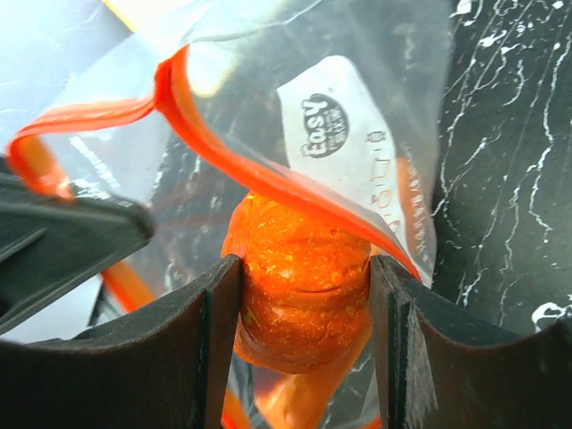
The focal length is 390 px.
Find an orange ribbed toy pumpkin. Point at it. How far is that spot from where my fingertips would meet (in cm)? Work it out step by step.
Where the fingertips would meet: pixel (306, 263), depth: about 14.9 cm
Orange ribbed toy pumpkin: pixel (303, 316), depth: about 13.4 cm
Forward = object depth - fingertip depth = 13.4 - 14.9 = -1.5 cm
Right of the fingertips: about 0.0 cm
Down from the fingertips: about 1.7 cm
Total distance = sqrt(forward^2 + right^2 + down^2) = sqrt((-1.5)^2 + 0.0^2 + 1.7^2) = 2.3 cm
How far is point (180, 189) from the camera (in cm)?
57.4
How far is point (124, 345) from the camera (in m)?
0.061
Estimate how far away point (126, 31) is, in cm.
54.9
